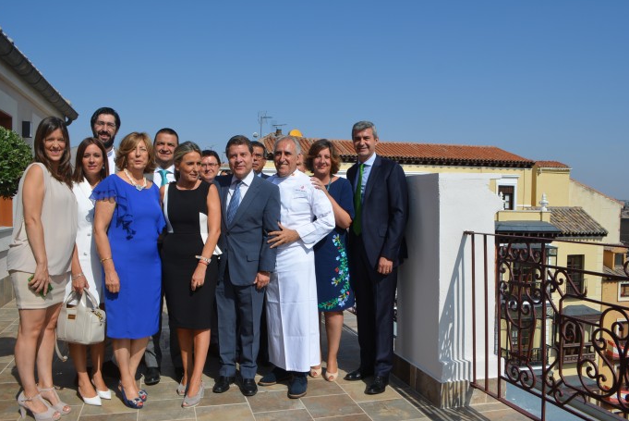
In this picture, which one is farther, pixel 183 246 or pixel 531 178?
pixel 531 178

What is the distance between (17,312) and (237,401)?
4.37 metres

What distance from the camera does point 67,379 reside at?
13.5 ft

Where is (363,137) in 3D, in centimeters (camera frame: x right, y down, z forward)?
(39, -58, 410)

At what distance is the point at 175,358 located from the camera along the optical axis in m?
4.18

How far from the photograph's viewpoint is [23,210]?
3.21 meters

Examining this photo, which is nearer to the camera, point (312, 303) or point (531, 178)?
point (312, 303)

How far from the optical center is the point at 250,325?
3877mm

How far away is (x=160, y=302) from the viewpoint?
3.67m

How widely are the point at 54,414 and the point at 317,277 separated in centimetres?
203

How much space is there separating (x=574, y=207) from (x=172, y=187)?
124 ft

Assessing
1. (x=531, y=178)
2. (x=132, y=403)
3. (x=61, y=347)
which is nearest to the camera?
(x=132, y=403)

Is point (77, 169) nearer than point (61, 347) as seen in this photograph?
Yes

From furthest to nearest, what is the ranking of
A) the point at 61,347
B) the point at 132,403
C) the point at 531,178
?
the point at 531,178
the point at 61,347
the point at 132,403

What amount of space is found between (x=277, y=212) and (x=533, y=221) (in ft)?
98.1

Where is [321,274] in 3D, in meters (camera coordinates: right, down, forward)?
(0.06, 0.51, 4.13)

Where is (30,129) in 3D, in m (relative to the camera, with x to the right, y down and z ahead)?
(-4.95, -1.42, 9.02)

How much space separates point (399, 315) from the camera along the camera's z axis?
4.25m

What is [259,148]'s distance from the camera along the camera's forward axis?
4659mm

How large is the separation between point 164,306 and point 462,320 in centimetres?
540

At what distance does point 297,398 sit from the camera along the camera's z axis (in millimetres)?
3746

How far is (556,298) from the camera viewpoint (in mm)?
22393

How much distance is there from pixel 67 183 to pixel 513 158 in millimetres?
38398
